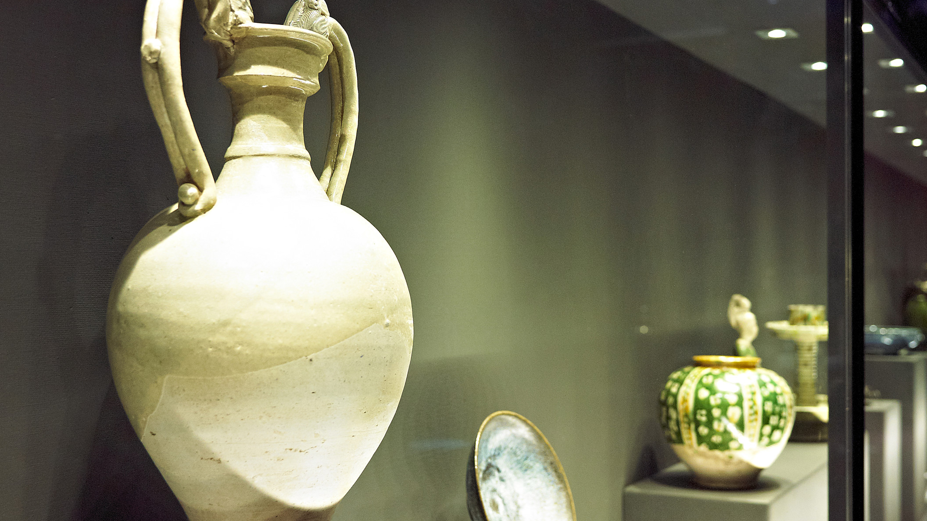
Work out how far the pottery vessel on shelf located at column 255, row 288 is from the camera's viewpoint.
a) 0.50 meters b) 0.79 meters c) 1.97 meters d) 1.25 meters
d) 1.25 meters
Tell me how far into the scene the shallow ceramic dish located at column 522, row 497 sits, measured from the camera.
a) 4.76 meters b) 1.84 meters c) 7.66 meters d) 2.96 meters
b) 1.84 meters
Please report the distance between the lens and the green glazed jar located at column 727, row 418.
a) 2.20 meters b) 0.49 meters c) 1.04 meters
a) 2.20 meters
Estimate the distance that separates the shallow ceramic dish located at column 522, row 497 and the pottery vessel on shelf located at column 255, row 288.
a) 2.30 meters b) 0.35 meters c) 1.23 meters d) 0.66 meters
d) 0.66 meters
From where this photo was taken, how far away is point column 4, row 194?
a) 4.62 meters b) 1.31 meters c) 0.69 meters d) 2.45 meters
b) 1.31 meters
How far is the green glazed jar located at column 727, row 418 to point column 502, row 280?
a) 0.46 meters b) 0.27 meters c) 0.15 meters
a) 0.46 meters
